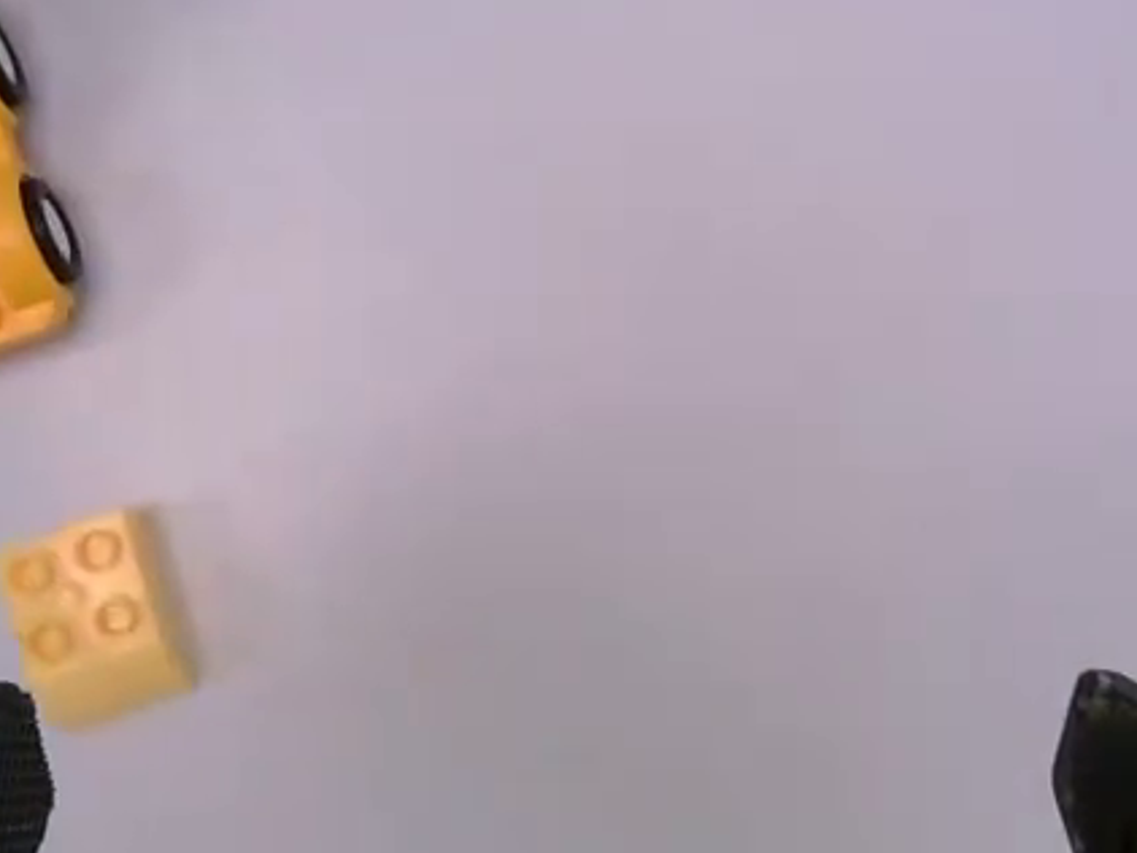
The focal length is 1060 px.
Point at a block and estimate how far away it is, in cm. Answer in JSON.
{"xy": [95, 619], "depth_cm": 24.2}
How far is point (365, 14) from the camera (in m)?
0.29
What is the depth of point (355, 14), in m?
0.28
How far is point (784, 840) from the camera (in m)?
0.28
